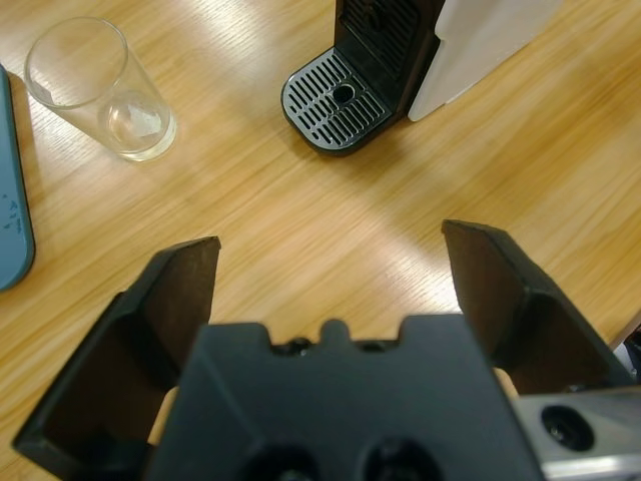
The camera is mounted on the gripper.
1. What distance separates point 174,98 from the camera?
About 0.277m.
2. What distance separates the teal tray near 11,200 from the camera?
About 0.256m.
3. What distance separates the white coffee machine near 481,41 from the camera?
About 0.214m.
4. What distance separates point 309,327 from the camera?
About 0.254m.
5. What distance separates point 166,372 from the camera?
About 0.085m.
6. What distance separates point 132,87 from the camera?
About 0.206m.
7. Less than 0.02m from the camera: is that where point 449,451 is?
No.
